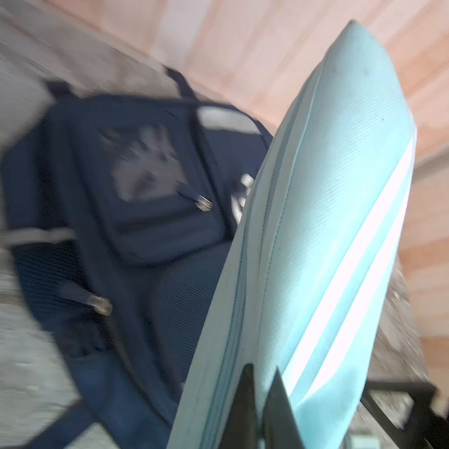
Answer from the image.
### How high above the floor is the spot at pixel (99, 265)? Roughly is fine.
Its height is 57 mm.

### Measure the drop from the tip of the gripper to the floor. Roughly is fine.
The drop is 233 mm.

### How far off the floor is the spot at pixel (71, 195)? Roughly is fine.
It's 49 mm up.

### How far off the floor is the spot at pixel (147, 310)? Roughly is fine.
Its height is 72 mm.

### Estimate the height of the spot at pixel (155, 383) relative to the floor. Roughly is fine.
Its height is 67 mm.

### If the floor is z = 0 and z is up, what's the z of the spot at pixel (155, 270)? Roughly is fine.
It's 71 mm up.

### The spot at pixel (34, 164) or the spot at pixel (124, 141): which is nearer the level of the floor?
It's the spot at pixel (34, 164).

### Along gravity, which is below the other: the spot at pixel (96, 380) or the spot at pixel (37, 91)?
The spot at pixel (37, 91) is lower.

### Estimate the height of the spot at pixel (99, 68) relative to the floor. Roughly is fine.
Its height is 0 mm.

